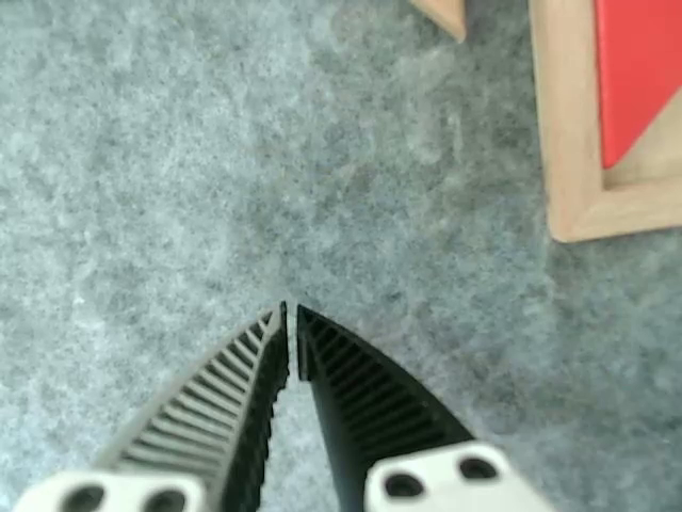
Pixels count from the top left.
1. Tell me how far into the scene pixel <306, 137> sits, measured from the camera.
11.9 centimetres
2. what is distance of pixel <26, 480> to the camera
15.0 centimetres
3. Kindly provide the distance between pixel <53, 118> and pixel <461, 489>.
12.1 centimetres
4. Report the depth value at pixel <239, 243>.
12.7 centimetres
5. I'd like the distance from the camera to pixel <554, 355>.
13.0 centimetres
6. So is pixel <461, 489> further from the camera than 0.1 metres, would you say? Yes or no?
No
